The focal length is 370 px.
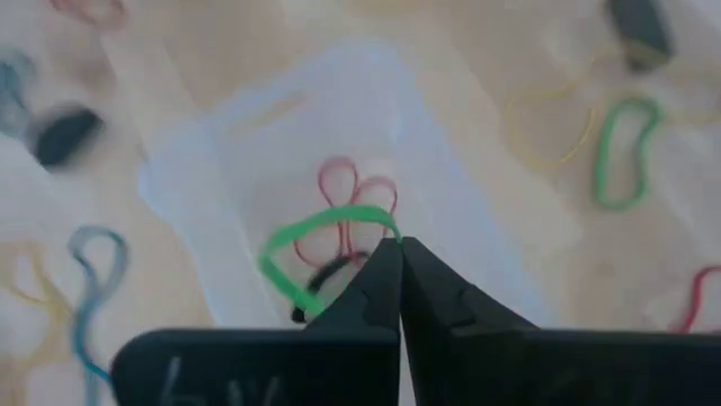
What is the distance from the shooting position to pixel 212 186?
0.848ft

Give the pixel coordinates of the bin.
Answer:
(339,179)

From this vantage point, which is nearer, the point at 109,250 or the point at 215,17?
the point at 109,250

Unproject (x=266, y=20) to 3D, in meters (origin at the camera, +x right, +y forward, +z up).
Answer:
(-0.072, 0.283, 0.142)

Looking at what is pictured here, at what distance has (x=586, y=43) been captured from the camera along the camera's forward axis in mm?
244

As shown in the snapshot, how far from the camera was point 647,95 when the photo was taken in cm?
23.2

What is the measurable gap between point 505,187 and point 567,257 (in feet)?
0.18

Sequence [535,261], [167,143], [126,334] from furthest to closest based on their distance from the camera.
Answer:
1. [167,143]
2. [126,334]
3. [535,261]

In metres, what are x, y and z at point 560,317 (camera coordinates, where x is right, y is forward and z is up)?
(0.117, 0.211, -0.066)

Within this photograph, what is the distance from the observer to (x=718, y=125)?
22.2cm

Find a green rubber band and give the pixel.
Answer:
(293, 236)

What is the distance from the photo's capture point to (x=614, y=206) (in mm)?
220

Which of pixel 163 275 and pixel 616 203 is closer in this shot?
pixel 616 203

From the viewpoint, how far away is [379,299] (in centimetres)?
6.9

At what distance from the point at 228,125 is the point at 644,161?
277 millimetres

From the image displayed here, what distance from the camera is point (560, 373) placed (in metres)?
0.03

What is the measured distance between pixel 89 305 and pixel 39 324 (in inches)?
1.51

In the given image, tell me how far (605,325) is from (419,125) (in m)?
0.16

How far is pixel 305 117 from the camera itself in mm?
260
